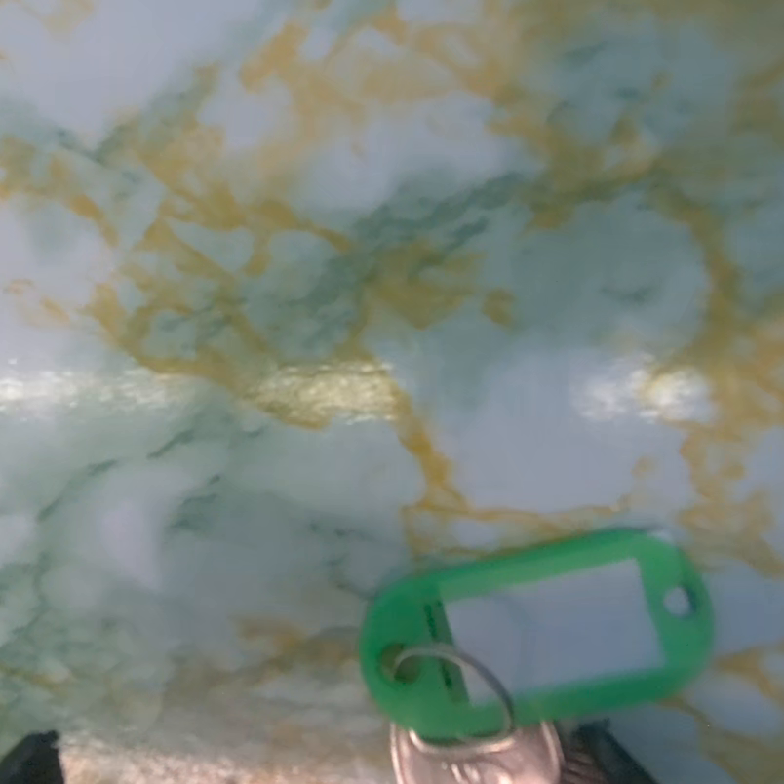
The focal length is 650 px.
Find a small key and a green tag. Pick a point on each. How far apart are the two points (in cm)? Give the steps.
Small key: pixel (488, 781), depth ~ 10.0 cm
Green tag: pixel (585, 618), depth ~ 9.2 cm
Gap in the image plane ~ 2.8 cm
Depth gap = 10.0 - 9.2 = 0.8 cm
Straight-line distance = sqrt(gap in the image plane**2 + depth gap**2) = sqrt(2.8**2 + 0.8**2) = 2.9 cm
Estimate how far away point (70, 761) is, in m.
0.118
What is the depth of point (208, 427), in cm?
10.1
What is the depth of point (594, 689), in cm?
9.3
